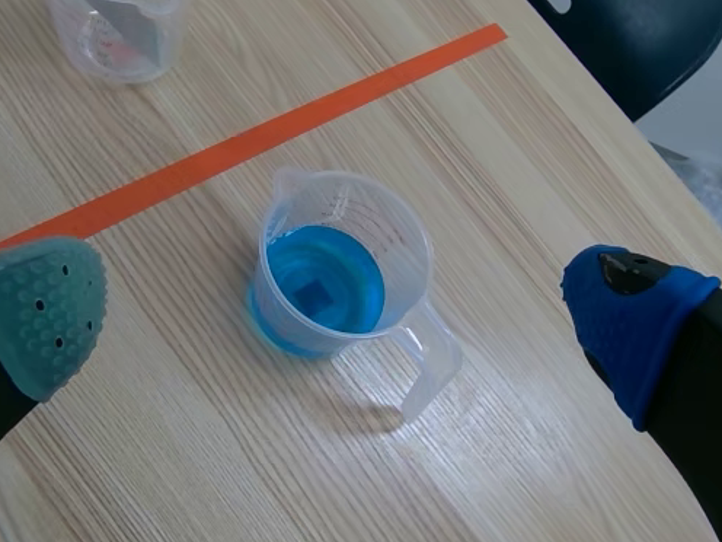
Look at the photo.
The estimated depth of the point at (312, 232) from the camera is thirty-five centimetres.
The point at (660, 198) sits fifty-two centimetres from the camera.
Comparing the point at (511, 149) with the point at (428, 379), the object at greater depth is the point at (511, 149).
Going straight from the point at (511, 149) to the point at (500, 276) covers twelve centimetres.
Looking through the camera, the point at (674, 0) is about sixty centimetres away.
